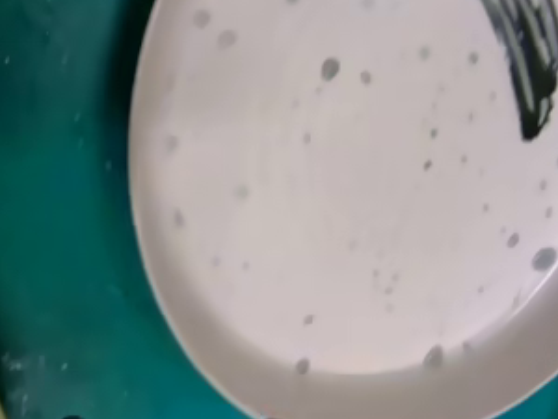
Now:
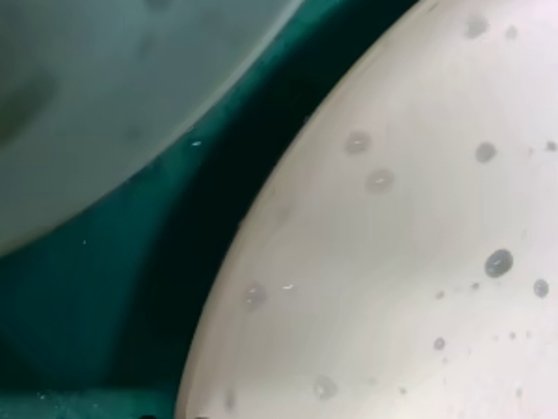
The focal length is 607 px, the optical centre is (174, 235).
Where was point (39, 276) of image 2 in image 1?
out of view
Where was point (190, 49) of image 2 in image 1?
out of view
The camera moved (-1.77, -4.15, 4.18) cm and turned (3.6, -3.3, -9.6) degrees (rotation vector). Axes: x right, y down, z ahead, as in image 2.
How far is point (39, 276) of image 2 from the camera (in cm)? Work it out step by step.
In image 1: out of view, so can't triangulate
Depth by eye ~ 10.0 cm
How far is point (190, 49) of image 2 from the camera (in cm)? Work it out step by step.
In image 1: out of view, so can't triangulate
Depth by eye ~ 8.3 cm
